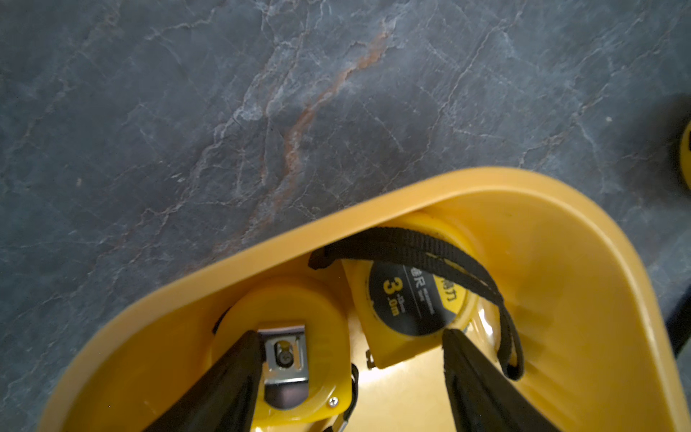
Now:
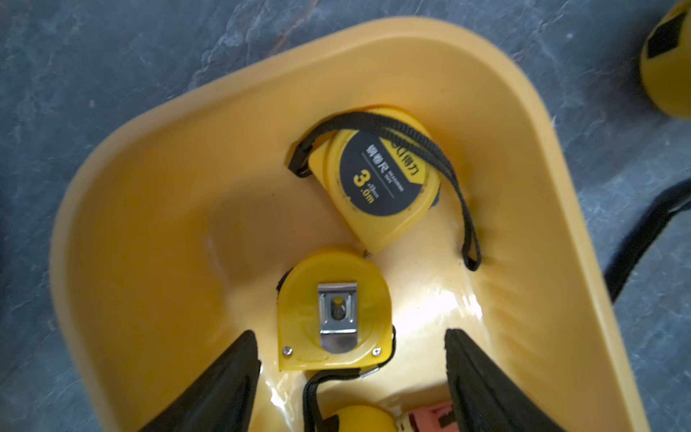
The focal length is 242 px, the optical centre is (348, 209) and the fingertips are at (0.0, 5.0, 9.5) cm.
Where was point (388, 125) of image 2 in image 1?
[435, 251]
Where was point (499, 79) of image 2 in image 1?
[587, 227]
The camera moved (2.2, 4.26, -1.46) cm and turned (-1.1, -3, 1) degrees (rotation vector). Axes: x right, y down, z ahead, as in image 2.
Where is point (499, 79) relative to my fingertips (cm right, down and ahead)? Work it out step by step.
In image 1: (587, 227)
Lens distortion: small
Corrected for the turn = (587, 227) rotated by (1.1, 3, -1) degrees = (613, 219)
Disparity in y = 219 − 79 = 140 px
Pixels from centre = 219 − 209 = 10 px
Depth = (focal length × move down − pixels from centre × move ahead) / disparity = (242 × 4.26 − 10 × (-1.46)) / 140 = (1030.92 − (-14.6)) / 140 = 1045.52 / 140 = 7.5 cm
Right of the camera ≈ 4.6 cm
Down from the camera ≈ -3.8 cm
From the fingertips = (right, down, depth) − fingertips = (4.6, -3.8, 7.5) − (0.0, 5.0, 9.5) = (4.6, -8.8, -2.0) cm
Would closing now pinch that exact spot? no
